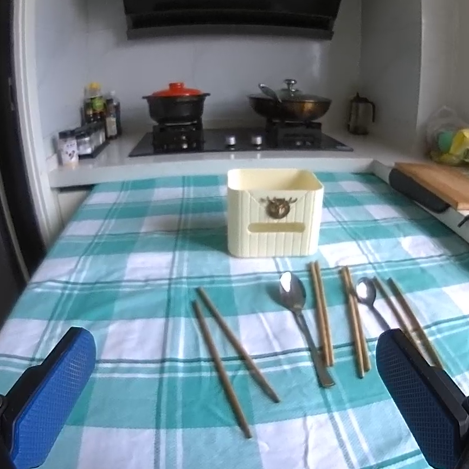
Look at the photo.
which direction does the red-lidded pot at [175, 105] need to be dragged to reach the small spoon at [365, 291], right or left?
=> right
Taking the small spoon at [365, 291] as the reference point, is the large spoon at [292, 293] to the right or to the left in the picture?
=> left
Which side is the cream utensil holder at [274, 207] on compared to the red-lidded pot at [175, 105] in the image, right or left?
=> right
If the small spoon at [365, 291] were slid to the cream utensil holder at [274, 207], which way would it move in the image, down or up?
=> up
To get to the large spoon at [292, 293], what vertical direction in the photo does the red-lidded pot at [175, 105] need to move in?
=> down
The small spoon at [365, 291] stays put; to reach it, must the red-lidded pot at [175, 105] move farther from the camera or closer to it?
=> closer
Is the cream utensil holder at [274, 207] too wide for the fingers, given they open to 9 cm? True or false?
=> true
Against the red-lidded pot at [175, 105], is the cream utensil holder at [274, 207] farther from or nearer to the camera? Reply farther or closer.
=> closer
